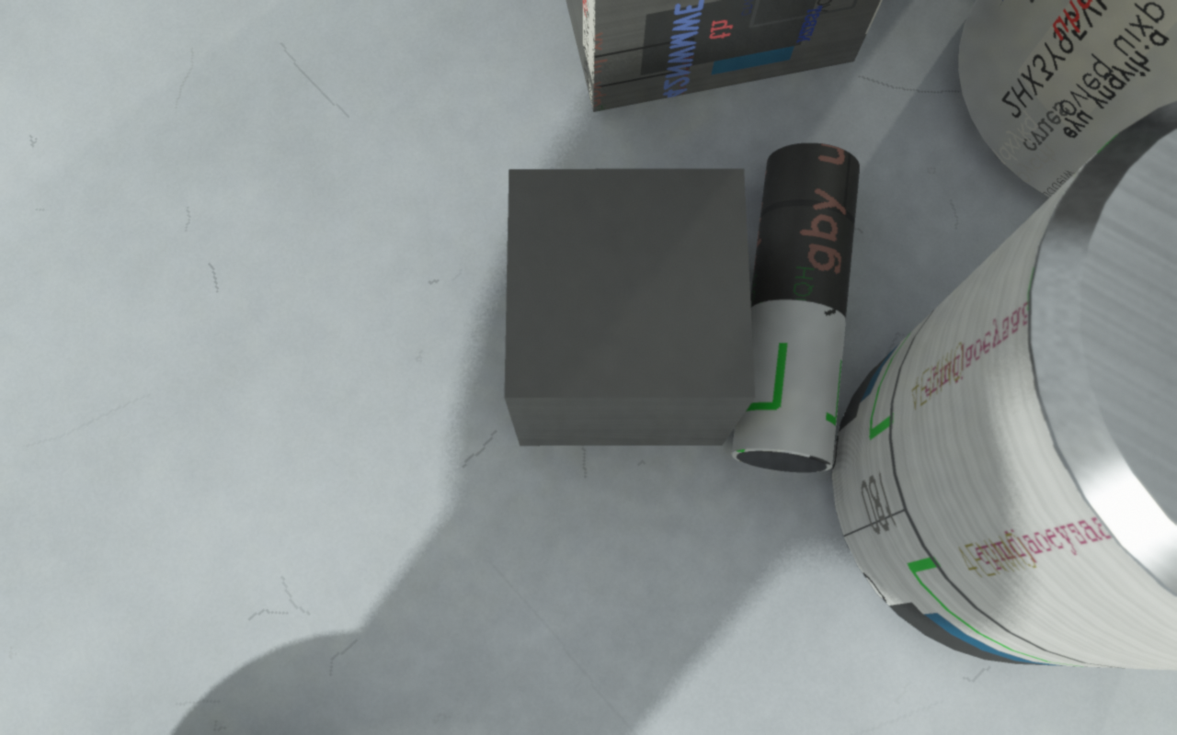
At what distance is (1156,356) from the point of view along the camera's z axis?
11.7 centimetres

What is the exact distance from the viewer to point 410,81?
0.250m

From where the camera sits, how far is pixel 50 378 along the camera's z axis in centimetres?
22.9

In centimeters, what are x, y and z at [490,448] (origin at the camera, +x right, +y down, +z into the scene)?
(-2.2, 1.8, 22.6)

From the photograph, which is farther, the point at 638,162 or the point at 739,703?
the point at 638,162

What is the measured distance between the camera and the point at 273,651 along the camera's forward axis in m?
0.214

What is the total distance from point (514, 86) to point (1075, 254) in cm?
15.9

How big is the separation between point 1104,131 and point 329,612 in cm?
19.0

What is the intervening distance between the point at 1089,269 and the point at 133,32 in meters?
0.230

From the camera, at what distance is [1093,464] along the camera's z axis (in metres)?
0.116

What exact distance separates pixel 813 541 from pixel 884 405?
4.8 cm

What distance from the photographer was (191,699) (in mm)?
211

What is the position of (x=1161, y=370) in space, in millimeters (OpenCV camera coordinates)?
(66, 0, 117)

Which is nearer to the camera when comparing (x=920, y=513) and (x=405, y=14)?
(x=920, y=513)

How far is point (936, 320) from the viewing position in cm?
16.9

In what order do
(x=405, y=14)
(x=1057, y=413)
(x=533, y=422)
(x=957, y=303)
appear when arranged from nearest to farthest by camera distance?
(x=1057, y=413) < (x=957, y=303) < (x=533, y=422) < (x=405, y=14)

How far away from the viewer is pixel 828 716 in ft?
0.692

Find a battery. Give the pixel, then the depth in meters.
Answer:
(799, 308), 0.212 meters
